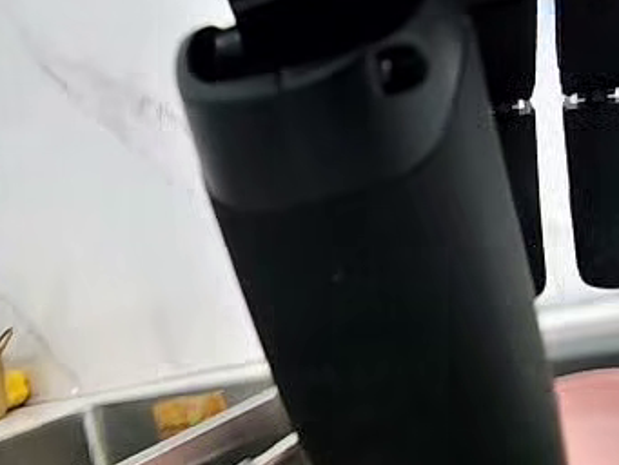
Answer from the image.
Prompt: Length of the straight line joining pixel (73,55) and pixel (607,89) (inches)?
Response: The distance is about 26.2 inches.

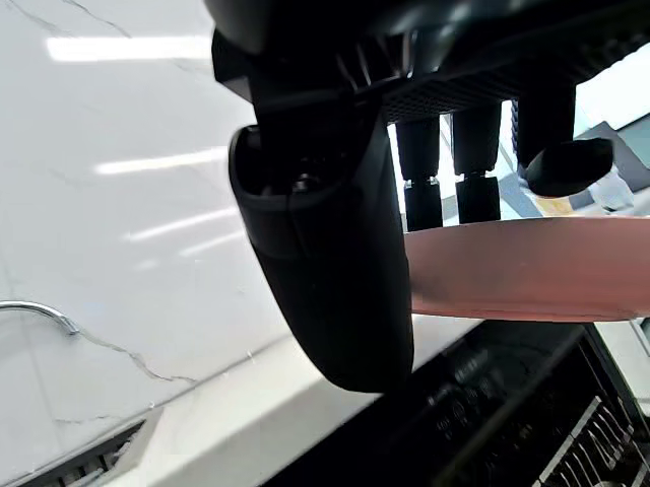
Prompt: Length of the straight line joining pixel (331,95) and pixel (478,246) (inches)?
Response: The distance is about 2.5 inches.

